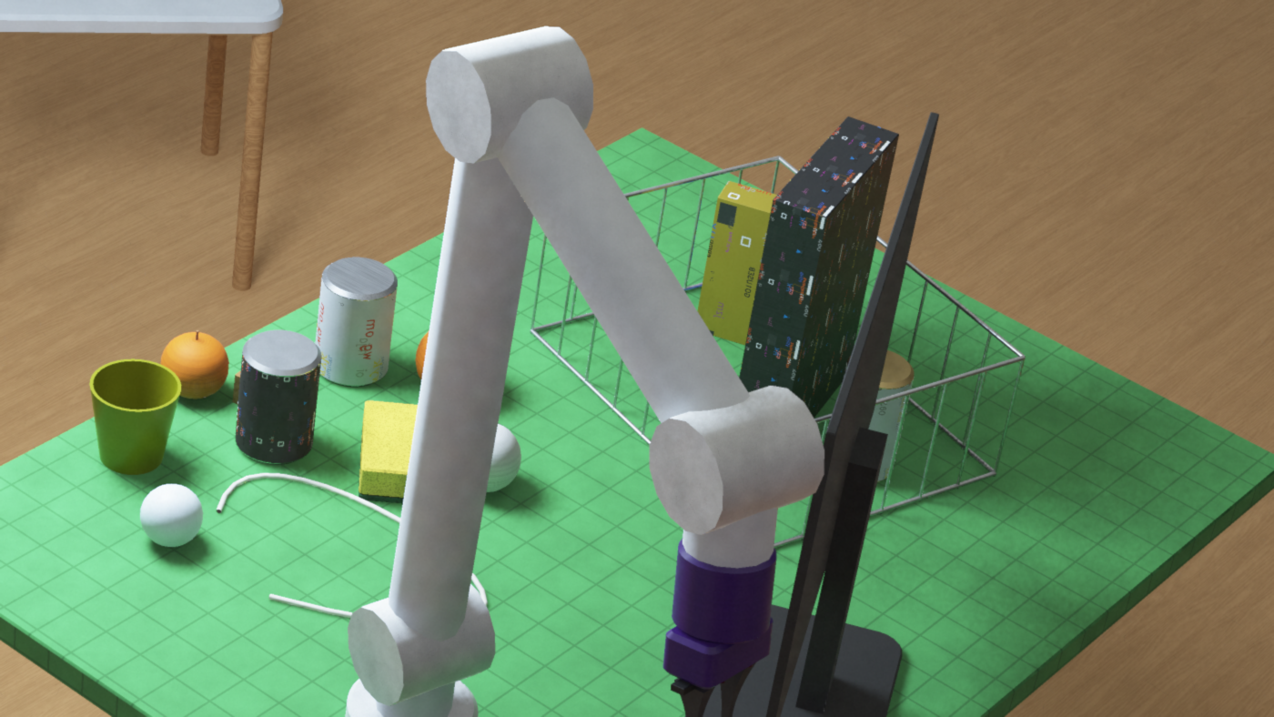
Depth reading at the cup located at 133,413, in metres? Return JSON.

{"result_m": 2.96}

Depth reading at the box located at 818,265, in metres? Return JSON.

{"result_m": 3.04}

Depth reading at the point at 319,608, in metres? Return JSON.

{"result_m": 2.88}

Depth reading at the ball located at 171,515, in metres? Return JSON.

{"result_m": 2.89}

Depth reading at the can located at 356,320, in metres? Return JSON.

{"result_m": 3.13}

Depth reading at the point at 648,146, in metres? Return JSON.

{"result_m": 3.64}

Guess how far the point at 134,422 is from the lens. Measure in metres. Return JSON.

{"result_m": 2.96}

